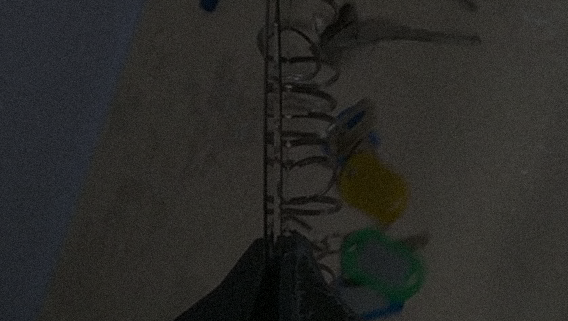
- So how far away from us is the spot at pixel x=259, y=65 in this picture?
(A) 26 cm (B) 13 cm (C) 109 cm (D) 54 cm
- D
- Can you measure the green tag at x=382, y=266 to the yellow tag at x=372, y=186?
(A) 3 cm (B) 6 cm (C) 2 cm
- B
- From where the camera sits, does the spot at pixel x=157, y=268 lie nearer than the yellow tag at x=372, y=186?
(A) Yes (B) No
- B
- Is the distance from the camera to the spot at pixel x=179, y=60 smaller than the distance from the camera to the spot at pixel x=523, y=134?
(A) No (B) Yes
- A
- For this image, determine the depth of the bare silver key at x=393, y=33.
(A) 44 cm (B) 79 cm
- A
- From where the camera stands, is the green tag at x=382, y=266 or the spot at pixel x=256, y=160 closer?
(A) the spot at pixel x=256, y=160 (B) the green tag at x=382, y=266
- B
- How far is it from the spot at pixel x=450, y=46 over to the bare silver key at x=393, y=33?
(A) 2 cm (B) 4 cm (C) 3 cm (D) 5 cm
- D
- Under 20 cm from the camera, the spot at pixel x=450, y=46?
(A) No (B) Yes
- A
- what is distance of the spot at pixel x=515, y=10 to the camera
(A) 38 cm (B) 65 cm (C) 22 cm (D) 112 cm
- A
